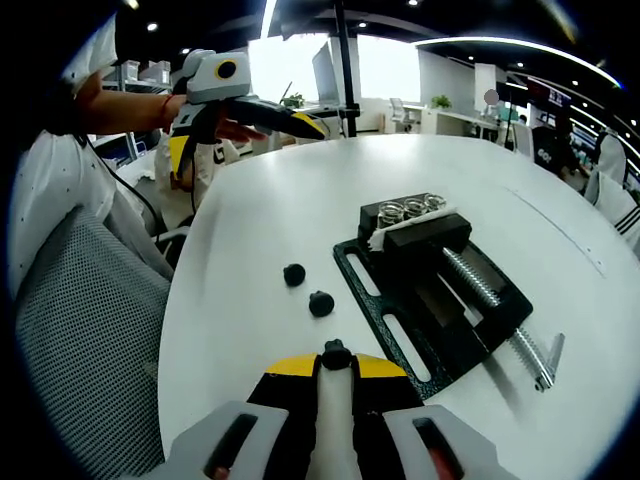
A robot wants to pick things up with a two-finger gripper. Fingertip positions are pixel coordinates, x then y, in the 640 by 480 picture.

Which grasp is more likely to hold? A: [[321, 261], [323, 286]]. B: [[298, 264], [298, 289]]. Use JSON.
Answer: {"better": "B", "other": "misses"}

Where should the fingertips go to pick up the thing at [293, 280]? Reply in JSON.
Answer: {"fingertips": [[290, 300], [302, 257]]}

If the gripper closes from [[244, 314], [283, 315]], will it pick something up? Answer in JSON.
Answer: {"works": false, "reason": "misses"}

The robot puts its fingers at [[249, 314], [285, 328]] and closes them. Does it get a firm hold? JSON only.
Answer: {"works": false, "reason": "misses"}

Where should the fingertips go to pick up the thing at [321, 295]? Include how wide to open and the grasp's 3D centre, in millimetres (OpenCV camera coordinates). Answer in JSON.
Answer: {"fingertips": [[295, 310], [348, 300]], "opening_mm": 41, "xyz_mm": [-6, 40, 156]}

